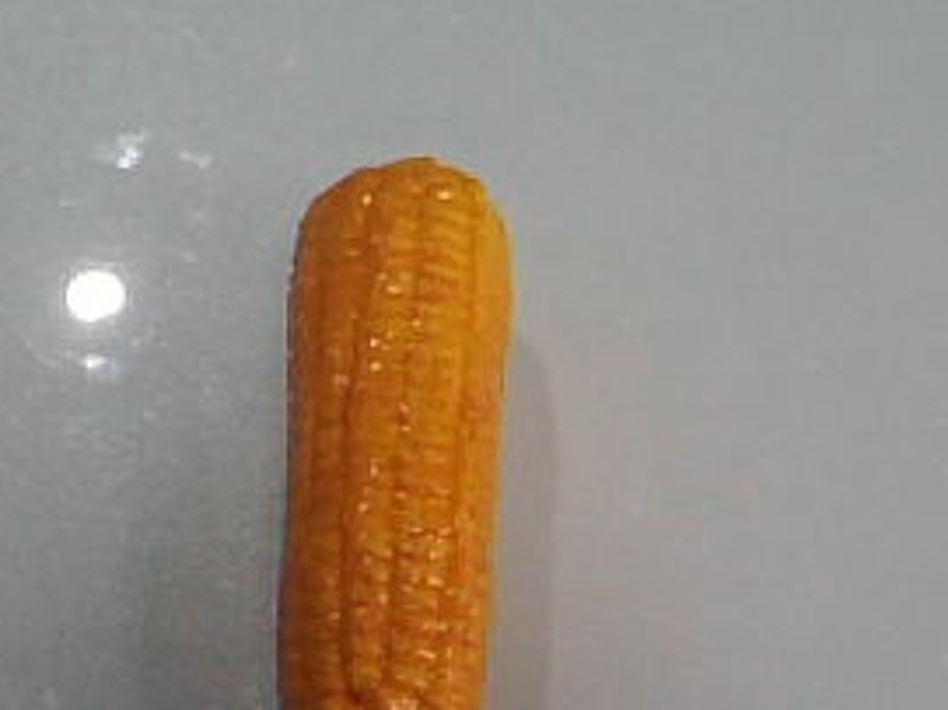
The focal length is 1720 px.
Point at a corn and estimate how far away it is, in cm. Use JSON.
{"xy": [400, 299], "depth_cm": 33.4}
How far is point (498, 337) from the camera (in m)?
0.346
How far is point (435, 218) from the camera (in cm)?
34.2
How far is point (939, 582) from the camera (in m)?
0.360
